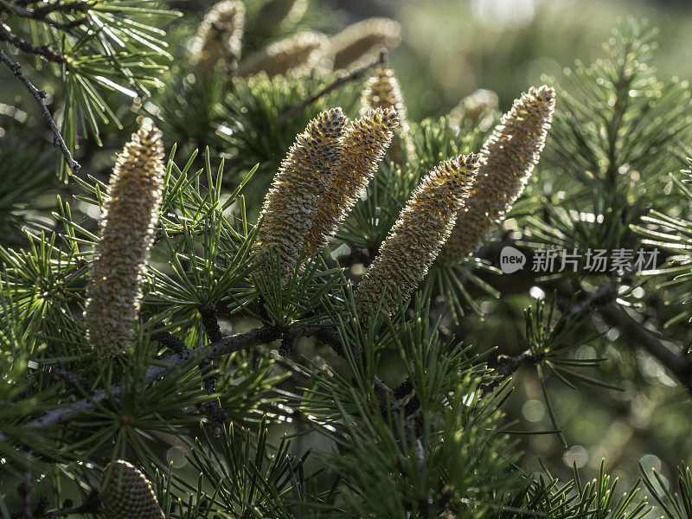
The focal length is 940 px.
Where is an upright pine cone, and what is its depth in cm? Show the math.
Location: (124, 242)
Endpoints: (103, 355), (148, 126)
Size in the image = sqrt((148 - 103)**2 + (355 - 126)**2) = 233 px
Physical size ~ 4.8 cm
Depth = focal length * physical size / size in the image = 940 * 4.8 / 233 = 19.4 cm
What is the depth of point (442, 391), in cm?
21.2
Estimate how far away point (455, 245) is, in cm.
25.3
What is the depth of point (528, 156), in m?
0.238
